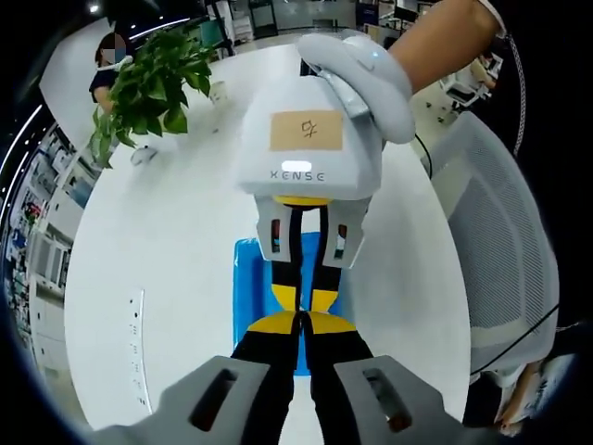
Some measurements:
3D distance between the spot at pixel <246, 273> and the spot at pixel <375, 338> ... 198 millimetres.
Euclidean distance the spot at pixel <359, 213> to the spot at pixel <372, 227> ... 173 millimetres.
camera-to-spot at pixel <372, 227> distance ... 292 millimetres.
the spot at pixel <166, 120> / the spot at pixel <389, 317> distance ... 577 millimetres.
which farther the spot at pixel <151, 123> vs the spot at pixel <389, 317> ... The spot at pixel <151, 123>.
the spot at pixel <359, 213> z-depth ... 135 millimetres.
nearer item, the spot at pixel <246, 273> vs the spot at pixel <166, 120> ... The spot at pixel <246, 273>.
